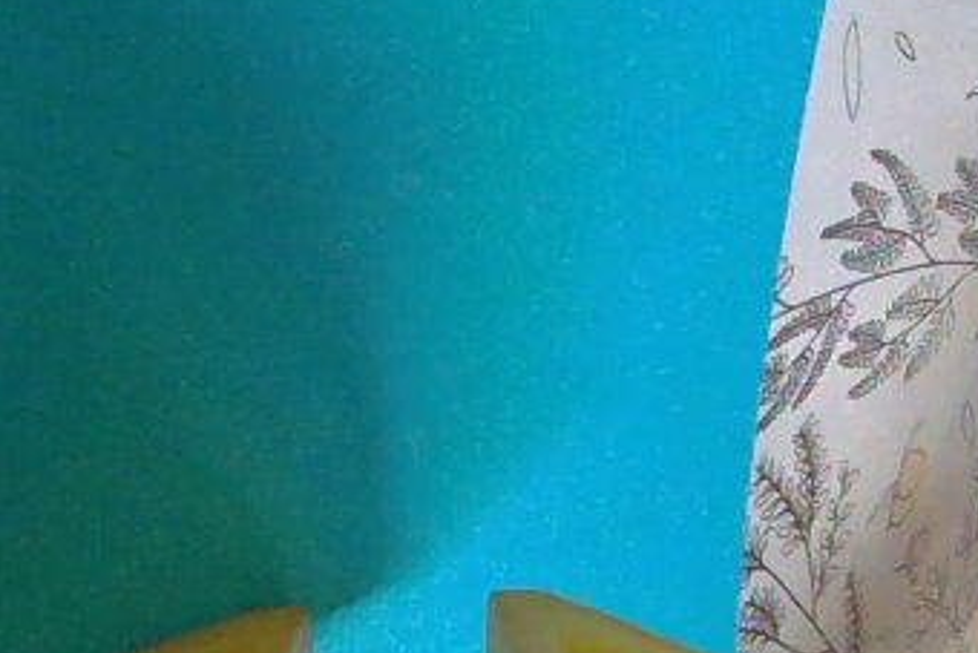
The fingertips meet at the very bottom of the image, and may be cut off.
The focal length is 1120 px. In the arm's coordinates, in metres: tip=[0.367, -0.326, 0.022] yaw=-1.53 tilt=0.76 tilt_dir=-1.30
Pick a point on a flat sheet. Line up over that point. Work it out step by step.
Flat sheet: at (395, 125)
Spot straight below the gripper: (364, 628)
Offset right in the image ≈ 0.004 m
Offset up in the image ≈ 0.044 m
Image right, in the arm's axes = (cos(yaw), sin(yaw)) = (cos(-1.53), sin(-1.53)) = (0.041, -0.999)
Image up, in the arm's axes = (-sin(yaw), cos(yaw)) = (0.999, 0.041)
Move = offset right × image right + offset up × image up = 0.004 × (0.041, -0.999) + 0.044 × (0.999, 0.041) = (0.044, -0.002) m
Target = tip + move = (0.367, -0.326) + (0.044, -0.002) = (0.411, -0.328) m
Length of the move = √(0.044² + (-0.002)²) = 0.044 m
Lined up already (within 0.02 m)? 0.044 ≥ 0.02, so no
